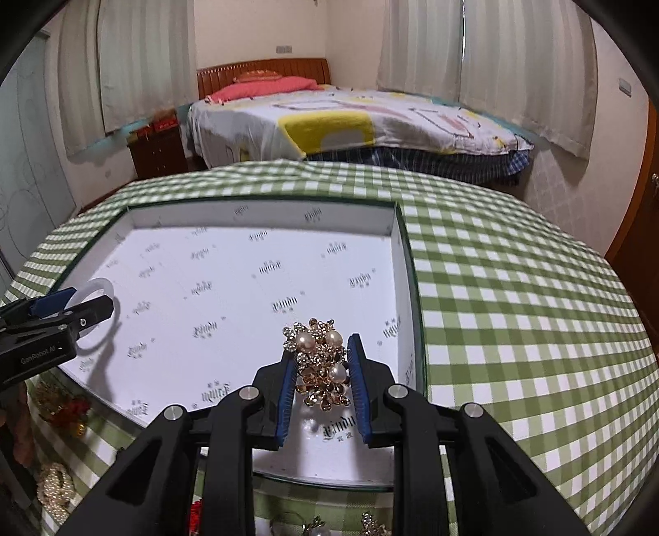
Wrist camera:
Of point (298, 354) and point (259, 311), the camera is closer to point (298, 354).
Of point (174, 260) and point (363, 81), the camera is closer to point (174, 260).
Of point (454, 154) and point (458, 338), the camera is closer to point (458, 338).
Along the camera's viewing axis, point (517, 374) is 5.1 inches out.
